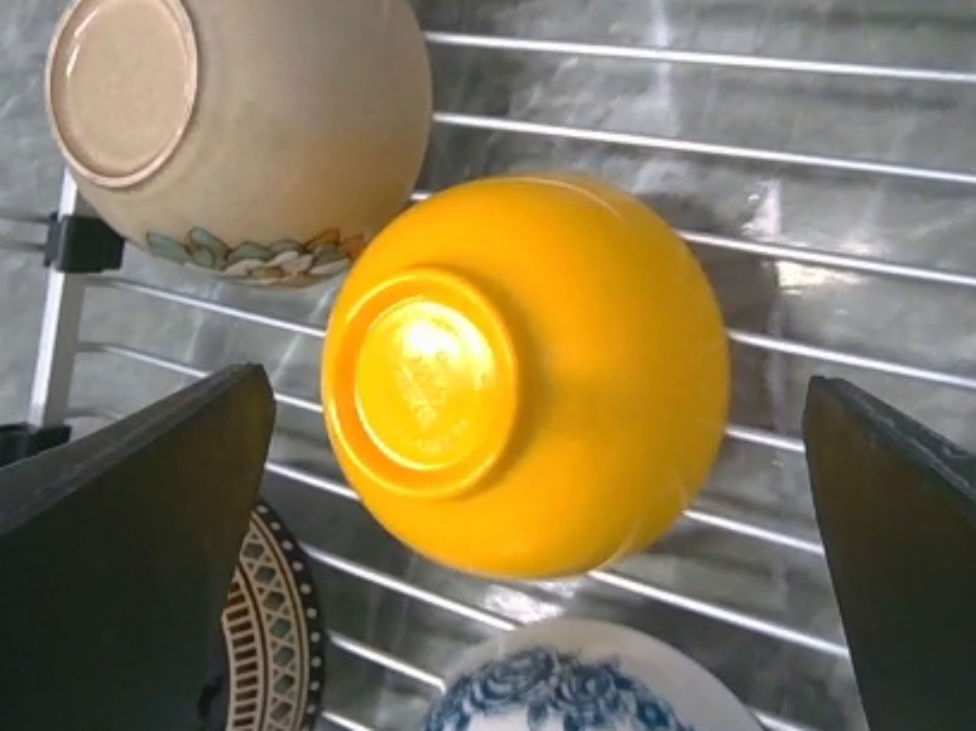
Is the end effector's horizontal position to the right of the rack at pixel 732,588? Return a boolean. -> false
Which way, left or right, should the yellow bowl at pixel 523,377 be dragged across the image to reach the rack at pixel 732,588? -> right
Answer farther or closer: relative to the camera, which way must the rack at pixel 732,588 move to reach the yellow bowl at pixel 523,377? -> closer
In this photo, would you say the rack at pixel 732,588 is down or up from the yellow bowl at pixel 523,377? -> down
